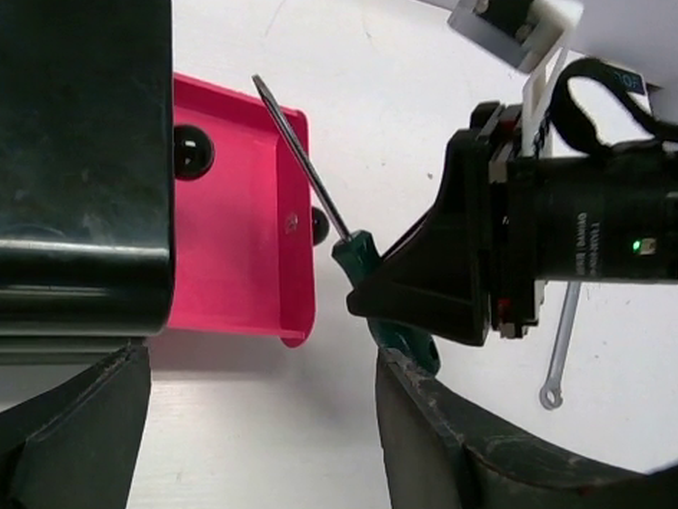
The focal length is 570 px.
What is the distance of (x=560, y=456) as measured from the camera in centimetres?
8.0

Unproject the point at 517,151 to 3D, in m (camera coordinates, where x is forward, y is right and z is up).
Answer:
(0.246, 0.074, 0.042)

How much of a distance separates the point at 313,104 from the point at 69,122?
0.328 metres

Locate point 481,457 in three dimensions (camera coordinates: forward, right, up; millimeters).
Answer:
(77, 19, -28)

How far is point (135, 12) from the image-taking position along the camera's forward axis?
273 mm

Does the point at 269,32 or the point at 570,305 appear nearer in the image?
the point at 269,32

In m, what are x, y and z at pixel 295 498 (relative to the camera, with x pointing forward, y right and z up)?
(0.422, -0.034, -0.188)

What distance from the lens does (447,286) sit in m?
0.282

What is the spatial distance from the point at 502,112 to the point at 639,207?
0.071 meters

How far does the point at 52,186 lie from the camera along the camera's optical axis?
23.0 cm

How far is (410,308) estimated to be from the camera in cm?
29.8

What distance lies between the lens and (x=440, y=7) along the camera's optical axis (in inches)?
26.36

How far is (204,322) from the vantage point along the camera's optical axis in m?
0.337

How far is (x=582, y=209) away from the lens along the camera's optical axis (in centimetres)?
24.1

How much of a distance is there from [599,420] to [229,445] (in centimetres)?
40.1

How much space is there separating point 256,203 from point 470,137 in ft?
0.679

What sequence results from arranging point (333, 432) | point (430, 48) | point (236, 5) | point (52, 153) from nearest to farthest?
1. point (52, 153)
2. point (333, 432)
3. point (236, 5)
4. point (430, 48)

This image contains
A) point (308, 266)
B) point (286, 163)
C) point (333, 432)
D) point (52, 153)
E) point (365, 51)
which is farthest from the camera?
point (365, 51)

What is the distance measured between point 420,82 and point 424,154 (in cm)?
8.5

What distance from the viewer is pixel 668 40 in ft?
2.538

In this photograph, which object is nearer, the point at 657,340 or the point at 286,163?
the point at 286,163

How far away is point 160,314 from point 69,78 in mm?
114

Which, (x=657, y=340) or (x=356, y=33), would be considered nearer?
(x=356, y=33)
